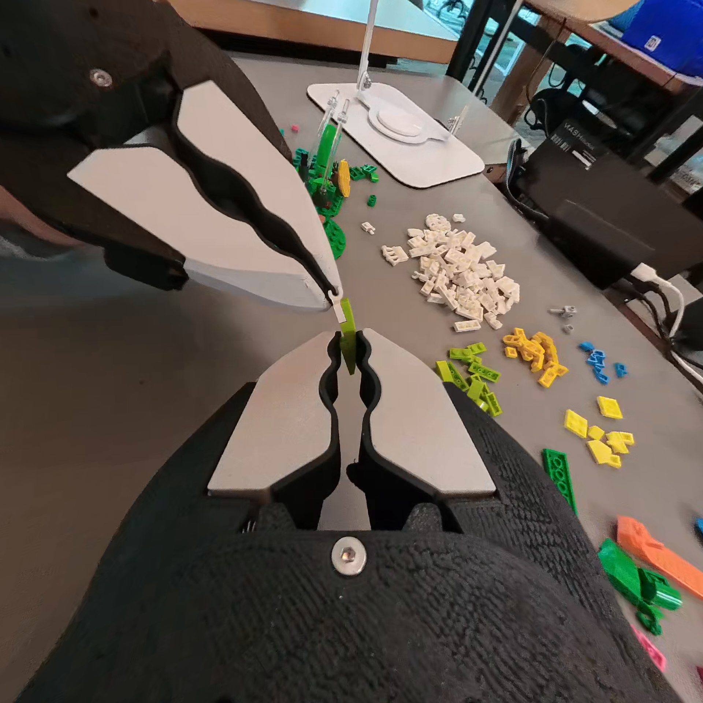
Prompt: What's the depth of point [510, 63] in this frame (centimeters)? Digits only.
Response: 270.4

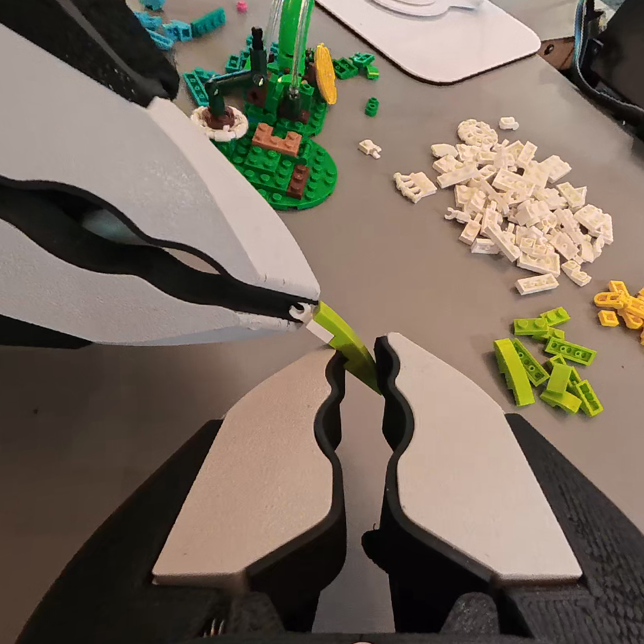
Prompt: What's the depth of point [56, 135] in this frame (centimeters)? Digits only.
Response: 9.6

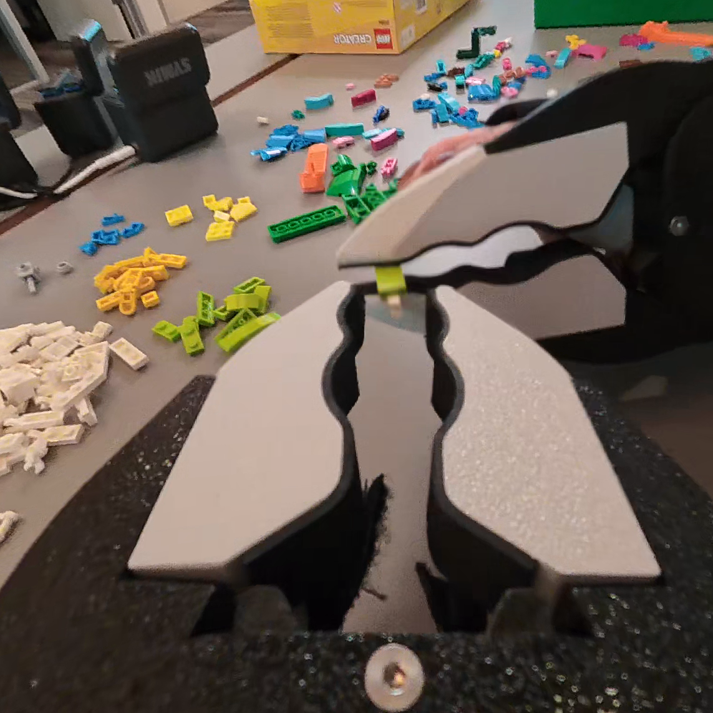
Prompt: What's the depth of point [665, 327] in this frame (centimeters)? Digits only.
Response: 16.0

